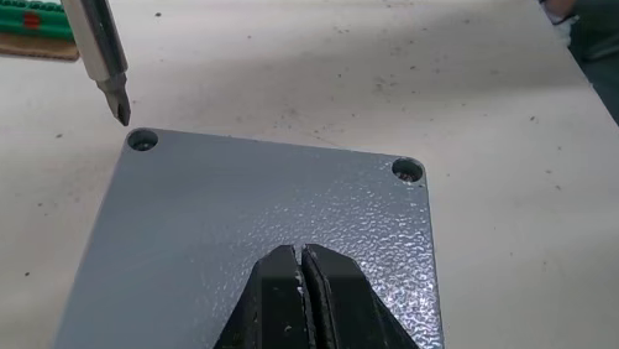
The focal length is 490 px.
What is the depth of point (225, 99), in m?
0.21
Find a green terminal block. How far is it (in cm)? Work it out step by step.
Pixel: (9, 15)
Edge pixels: (24, 35), (29, 0)
Size in pixels = √((29 − 24)² + (35 − 0)²) = 35 px
True size ≈ 1.5 cm
Depth = focal length × true size / size in pixels = 490 × 1.5 / 35 = 21.0 cm
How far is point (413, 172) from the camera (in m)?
0.12
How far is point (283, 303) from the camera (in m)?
0.07
